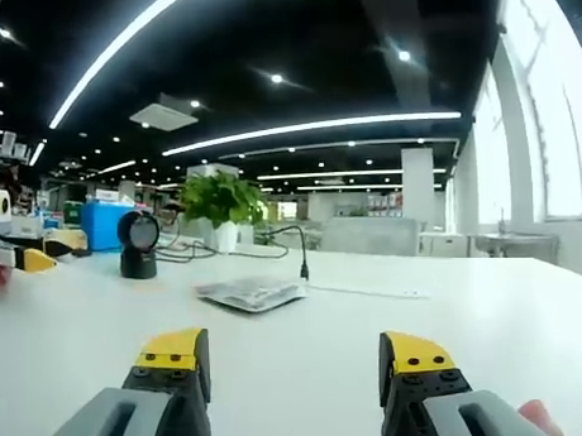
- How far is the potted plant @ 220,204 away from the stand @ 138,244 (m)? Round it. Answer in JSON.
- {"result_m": 0.50}
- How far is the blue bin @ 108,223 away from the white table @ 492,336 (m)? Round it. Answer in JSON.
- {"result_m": 0.93}
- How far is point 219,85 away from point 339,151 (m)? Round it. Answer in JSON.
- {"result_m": 2.64}
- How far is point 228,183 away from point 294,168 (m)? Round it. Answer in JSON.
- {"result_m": 4.48}
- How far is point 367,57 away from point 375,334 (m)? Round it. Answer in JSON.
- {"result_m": 3.19}
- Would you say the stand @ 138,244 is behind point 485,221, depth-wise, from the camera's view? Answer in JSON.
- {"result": false}
